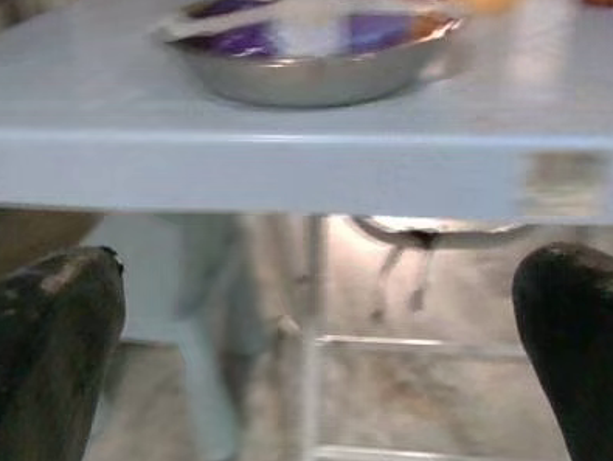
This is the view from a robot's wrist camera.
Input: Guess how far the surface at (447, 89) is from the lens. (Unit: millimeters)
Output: ~326 mm
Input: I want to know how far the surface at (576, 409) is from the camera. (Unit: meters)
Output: ~0.084 m
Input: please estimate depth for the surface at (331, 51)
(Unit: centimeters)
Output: ~31.4 cm
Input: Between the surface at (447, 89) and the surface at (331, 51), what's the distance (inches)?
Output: ~2.5 in
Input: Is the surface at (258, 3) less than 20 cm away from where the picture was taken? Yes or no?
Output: no
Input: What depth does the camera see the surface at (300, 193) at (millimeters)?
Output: ~289 mm
